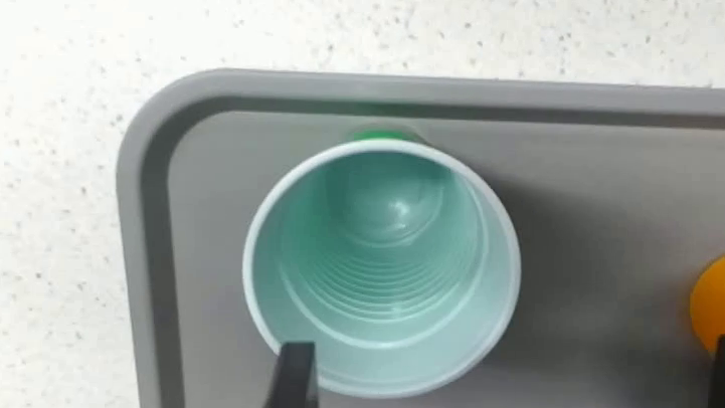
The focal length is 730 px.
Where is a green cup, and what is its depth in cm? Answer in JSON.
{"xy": [383, 264], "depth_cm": 34.4}
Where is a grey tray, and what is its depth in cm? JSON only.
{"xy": [601, 162], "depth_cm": 35.1}
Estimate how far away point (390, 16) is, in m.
0.327
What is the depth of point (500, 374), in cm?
39.7
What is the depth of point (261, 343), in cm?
39.0
